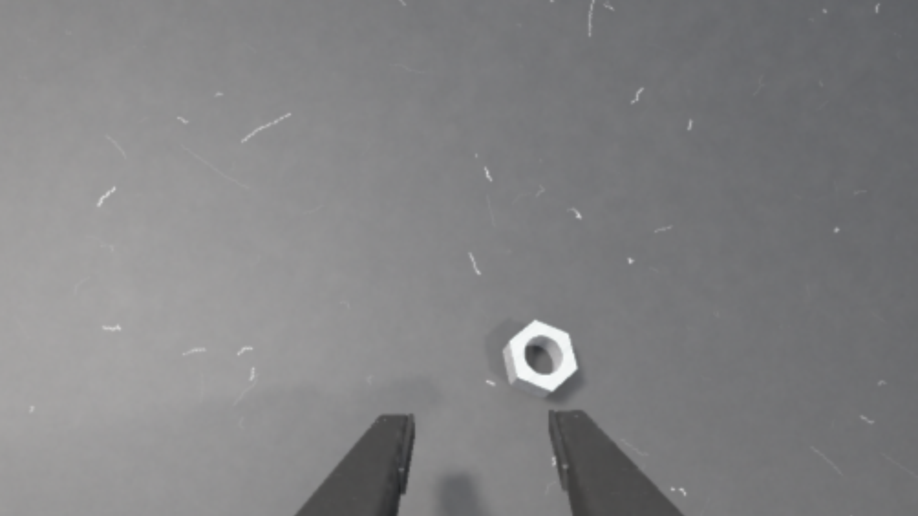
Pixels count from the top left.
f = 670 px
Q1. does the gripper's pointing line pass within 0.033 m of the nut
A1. yes

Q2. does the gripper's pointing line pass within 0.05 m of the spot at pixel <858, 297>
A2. no

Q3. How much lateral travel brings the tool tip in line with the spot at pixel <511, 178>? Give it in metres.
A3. 0.010 to the right

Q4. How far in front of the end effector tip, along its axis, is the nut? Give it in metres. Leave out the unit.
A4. 0.042

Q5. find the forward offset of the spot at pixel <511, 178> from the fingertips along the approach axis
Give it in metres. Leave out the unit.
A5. 0.079

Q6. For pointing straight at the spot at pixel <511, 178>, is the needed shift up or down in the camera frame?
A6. up

